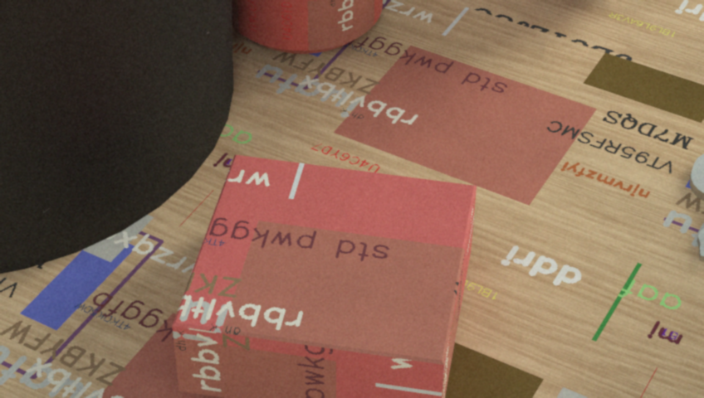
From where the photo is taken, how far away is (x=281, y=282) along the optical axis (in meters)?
0.443

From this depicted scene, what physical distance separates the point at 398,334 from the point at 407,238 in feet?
0.128

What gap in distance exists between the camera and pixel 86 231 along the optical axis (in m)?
0.491

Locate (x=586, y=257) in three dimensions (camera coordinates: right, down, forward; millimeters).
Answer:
(76, 19, 494)

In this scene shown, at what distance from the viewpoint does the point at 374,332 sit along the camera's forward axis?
428mm

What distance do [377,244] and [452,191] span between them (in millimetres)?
34

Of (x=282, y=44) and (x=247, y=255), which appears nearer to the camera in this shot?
(x=247, y=255)

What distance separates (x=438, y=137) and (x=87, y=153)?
132mm

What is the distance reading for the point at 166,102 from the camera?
1.594 ft

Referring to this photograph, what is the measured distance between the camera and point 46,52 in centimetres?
43.6

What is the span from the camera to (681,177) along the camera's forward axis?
523 millimetres

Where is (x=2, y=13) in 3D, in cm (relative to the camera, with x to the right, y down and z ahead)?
(-9.7, -5.1, 42.0)

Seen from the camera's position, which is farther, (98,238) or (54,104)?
(98,238)

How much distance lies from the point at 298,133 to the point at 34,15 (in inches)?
5.35

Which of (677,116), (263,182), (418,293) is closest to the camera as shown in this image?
(418,293)

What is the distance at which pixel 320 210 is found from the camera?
0.465 m

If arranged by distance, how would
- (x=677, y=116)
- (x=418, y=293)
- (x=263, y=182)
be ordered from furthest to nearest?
1. (x=677, y=116)
2. (x=263, y=182)
3. (x=418, y=293)

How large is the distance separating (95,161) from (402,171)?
0.109 m

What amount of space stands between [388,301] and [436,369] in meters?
0.026

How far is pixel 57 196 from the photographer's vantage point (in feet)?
1.554

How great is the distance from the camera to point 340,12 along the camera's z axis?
0.557 metres

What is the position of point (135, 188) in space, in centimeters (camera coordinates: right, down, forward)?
(-7.0, -0.3, 49.5)
